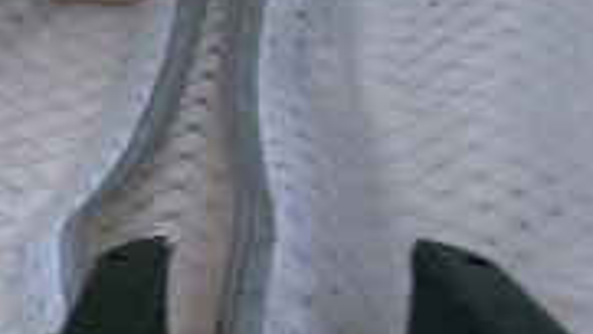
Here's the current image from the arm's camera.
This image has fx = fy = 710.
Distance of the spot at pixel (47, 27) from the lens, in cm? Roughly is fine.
15
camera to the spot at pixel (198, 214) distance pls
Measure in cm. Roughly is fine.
11
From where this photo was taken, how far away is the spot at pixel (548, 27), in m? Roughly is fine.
0.17
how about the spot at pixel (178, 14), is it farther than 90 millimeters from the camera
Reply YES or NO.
YES
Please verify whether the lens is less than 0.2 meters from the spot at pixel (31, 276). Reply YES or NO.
YES
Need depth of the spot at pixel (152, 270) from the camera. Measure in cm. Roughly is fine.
8
